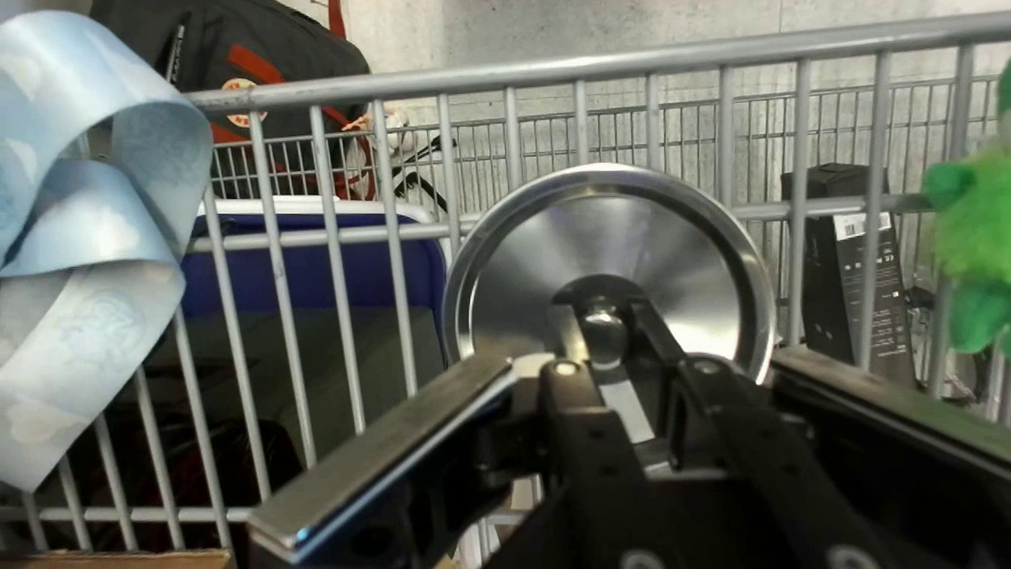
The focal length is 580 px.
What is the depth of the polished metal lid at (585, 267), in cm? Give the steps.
Physical size ≈ 9.2 cm
Edge pixels: (456, 260), (767, 277)
Size in pixels = √((767 − 456)² + (277 − 260)²) = 311 px
Depth = focal length × physical size ÷ size in pixels = 580 × 9.2 ÷ 311 = 17.2 cm
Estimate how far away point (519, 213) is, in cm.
17.3
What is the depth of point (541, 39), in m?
0.81
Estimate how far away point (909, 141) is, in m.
0.70
